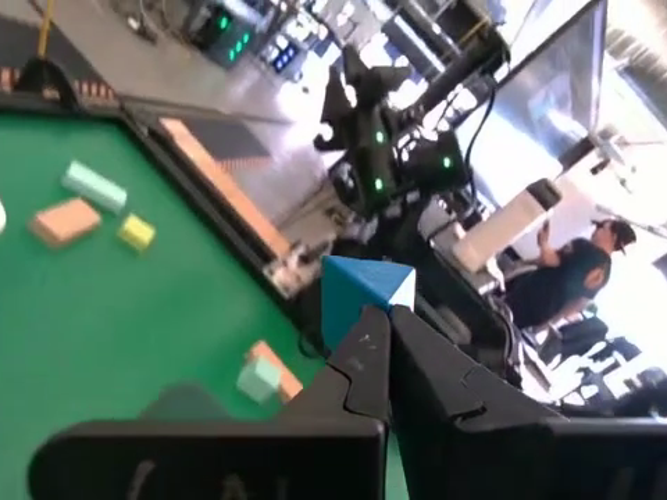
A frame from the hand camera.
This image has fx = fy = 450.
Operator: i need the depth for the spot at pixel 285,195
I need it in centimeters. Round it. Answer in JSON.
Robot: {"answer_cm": 335}
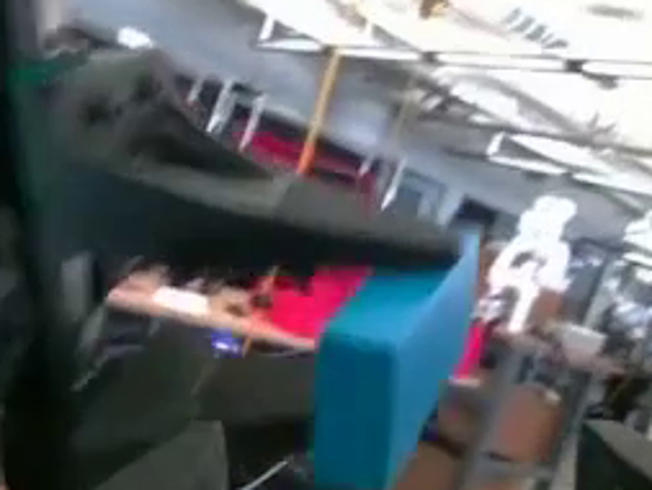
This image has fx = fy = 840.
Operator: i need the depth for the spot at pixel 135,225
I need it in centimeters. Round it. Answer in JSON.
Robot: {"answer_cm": 16}
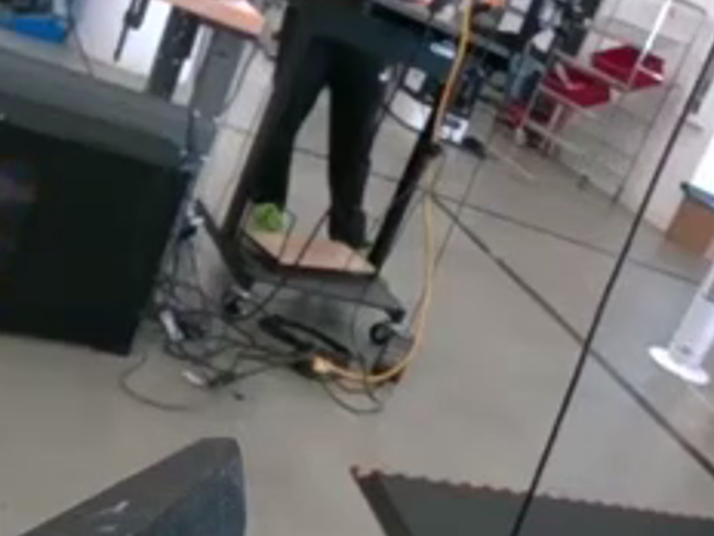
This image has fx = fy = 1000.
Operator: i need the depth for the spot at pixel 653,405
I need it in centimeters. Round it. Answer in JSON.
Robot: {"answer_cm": 338}
